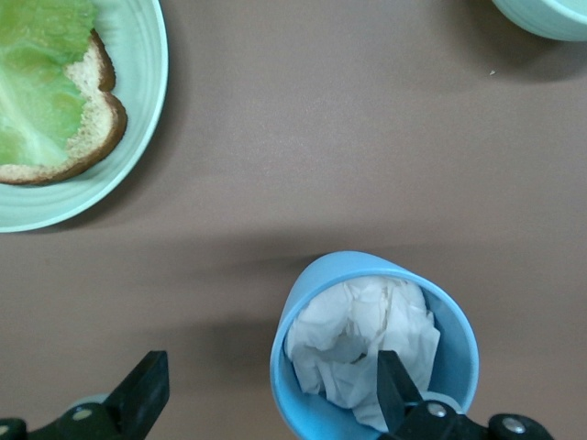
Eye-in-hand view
- Versus the green plate @ (129, 25), is the cup @ (310, 416) further right or further left in the image?
= right
- which way does the cup @ (310, 416) move in the image to get to the green plate @ (129, 25), up or down?
= up
